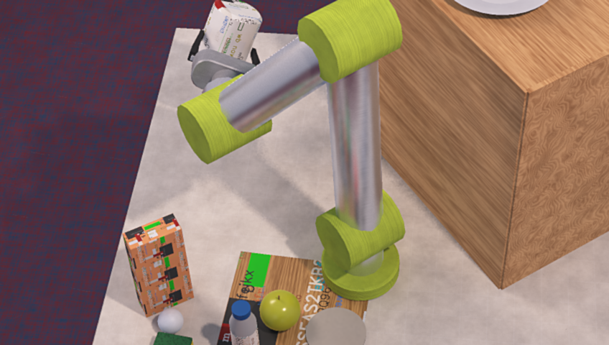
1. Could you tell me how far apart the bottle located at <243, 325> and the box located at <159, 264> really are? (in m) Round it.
About 0.2 m
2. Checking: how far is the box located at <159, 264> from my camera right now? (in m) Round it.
About 2.1 m
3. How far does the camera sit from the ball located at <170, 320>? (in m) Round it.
About 2.1 m
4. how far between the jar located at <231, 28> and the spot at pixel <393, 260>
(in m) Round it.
About 0.5 m
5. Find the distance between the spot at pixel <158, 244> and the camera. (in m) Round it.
About 2.0 m
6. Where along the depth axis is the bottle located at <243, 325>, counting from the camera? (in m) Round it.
About 2.0 m
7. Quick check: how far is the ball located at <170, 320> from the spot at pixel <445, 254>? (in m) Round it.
About 0.5 m
